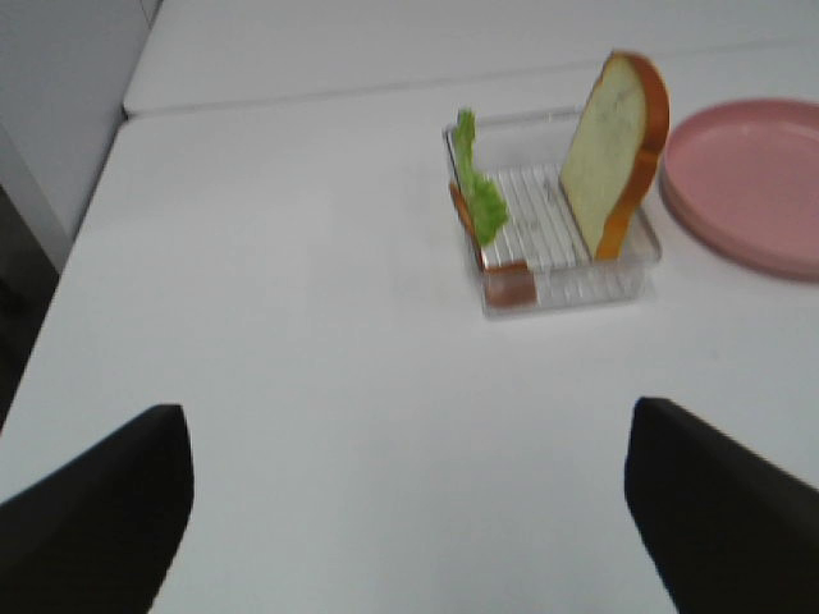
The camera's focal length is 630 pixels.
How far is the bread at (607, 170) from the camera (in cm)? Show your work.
True span ≈ 14.1 cm
Endpoints: (583, 236), (649, 61)
Span in pixels = √((649 − 583)² + (236 − 61)²) = 187 px
Depth = focal length × true span / span in pixels = 630 × 14.1 / 187 = 47.5 cm
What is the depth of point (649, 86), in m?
0.43
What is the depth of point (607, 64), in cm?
48.9
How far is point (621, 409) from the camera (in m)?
0.42
